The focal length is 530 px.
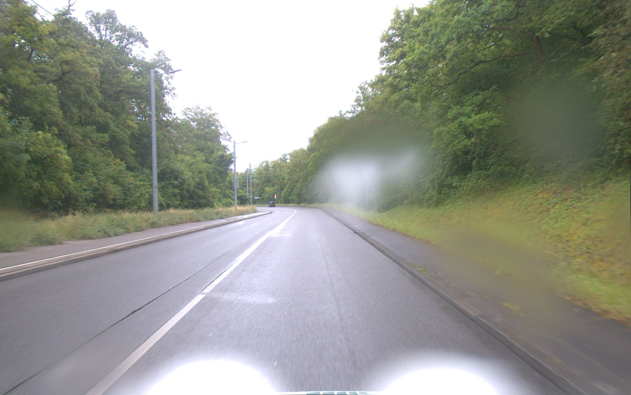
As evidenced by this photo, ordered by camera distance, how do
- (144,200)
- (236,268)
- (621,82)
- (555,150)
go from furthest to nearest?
(144,200), (555,150), (621,82), (236,268)

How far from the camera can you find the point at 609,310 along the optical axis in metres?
6.31

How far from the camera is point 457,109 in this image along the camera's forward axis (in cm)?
2263

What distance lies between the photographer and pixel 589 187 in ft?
52.6

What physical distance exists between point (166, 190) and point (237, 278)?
36359 mm

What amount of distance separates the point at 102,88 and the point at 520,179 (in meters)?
34.6

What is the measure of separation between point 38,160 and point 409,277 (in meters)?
20.5

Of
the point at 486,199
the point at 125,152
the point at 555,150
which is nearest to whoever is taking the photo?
the point at 555,150

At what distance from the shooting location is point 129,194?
36292 mm

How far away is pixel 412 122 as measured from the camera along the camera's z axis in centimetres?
3194

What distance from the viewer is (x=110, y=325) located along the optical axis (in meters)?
6.40

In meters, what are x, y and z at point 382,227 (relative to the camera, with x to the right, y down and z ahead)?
(2.68, 1.39, 22.99)

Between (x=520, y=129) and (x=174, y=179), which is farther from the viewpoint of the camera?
(x=174, y=179)

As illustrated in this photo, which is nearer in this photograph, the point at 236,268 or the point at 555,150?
the point at 236,268

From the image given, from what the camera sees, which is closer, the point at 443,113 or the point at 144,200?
the point at 443,113

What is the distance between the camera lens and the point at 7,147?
2050 centimetres

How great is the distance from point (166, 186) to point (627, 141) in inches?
1463

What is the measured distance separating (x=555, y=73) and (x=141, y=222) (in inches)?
752

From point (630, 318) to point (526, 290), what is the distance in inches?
75.6

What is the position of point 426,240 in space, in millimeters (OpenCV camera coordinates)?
(3167, 1322, 15929)

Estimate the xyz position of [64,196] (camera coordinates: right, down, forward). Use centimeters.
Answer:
(-1235, 7, 2556)

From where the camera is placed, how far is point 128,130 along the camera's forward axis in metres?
43.0

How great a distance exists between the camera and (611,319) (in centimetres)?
597
